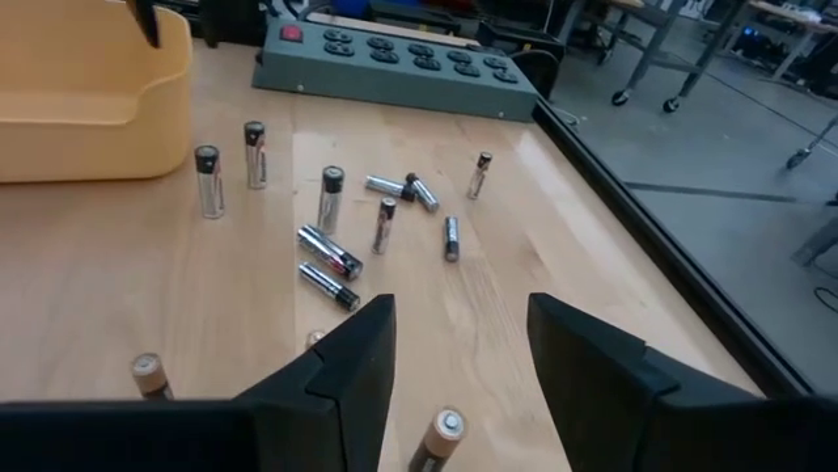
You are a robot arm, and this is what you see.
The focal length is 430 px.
The camera sees the brown battery at (147, 366) at a depth of 6.4 in.
The TCP must translate sideways to align with the brown battery at (147, 366), by 4.6 in to the left.
From the hand camera's perspective, the brown battery at (147, 366) is offset from the gripper centerline by 1.9 in down.
